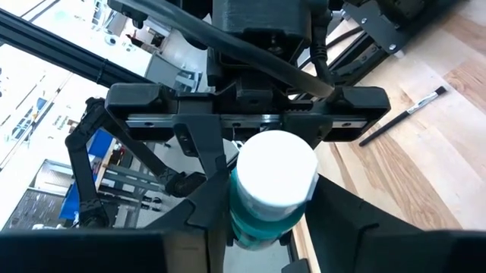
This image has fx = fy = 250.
Query: Which one is closer up, the thin dark paintbrush located at <402, 114> or the white cap located at <275, 176>? Format: JSON
Result: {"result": "white cap"}
Query: What's the white cap located at <275, 176>'s width (m)? No need to be exact. Format: JSON
Result: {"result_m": 0.03}
Query: Tell me how far it is between the white cap located at <275, 176> and the thin dark paintbrush located at <402, 114>. Report lengths in m. No need to be exact. Format: JSON
Result: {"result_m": 0.36}
